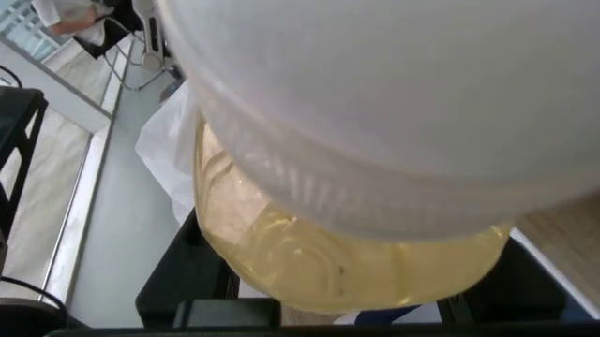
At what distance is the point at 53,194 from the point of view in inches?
89.01

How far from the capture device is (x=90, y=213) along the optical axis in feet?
6.325

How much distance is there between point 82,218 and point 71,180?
0.516 meters

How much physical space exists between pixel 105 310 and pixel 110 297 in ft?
0.192

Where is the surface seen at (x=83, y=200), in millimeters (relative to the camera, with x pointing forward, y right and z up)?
(2030, -1431, -226)

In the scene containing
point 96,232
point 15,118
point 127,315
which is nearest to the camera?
point 15,118

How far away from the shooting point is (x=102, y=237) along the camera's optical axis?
1.747 m

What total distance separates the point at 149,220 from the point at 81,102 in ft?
4.478

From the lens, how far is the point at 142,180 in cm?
186.7

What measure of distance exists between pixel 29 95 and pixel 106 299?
1.401 meters

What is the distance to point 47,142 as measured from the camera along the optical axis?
287.1cm

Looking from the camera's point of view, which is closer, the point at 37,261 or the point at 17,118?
the point at 17,118

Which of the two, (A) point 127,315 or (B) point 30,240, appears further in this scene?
(B) point 30,240

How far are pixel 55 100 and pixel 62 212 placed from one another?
856 mm

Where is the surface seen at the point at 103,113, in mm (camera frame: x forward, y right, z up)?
(2441, -1561, 426)

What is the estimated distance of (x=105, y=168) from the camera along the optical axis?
212.6 cm

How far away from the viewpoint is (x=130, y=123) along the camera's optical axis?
2.323m

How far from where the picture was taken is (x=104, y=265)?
5.309 feet

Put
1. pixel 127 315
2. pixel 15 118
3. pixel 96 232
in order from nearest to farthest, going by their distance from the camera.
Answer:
pixel 15 118
pixel 127 315
pixel 96 232

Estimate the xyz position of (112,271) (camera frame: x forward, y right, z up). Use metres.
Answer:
(1.566, -0.955, -0.541)

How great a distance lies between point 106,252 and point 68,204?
2.301 feet

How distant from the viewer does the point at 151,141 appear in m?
0.267
